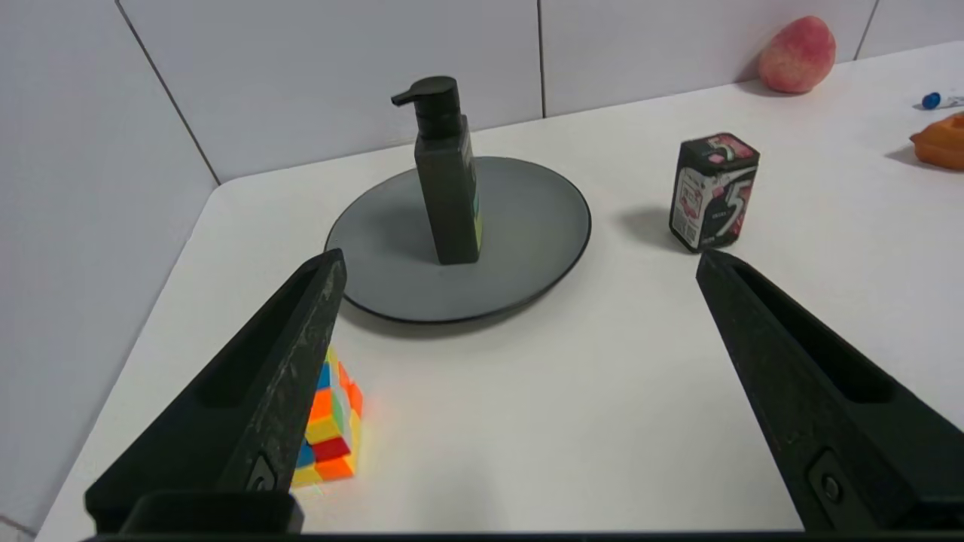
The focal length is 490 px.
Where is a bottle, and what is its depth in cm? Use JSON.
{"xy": [443, 145], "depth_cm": 32.9}
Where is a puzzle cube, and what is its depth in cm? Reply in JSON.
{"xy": [333, 431], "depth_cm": 25.8}
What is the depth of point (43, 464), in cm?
30.7
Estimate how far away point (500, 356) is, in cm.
33.4
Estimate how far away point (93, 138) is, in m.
0.399
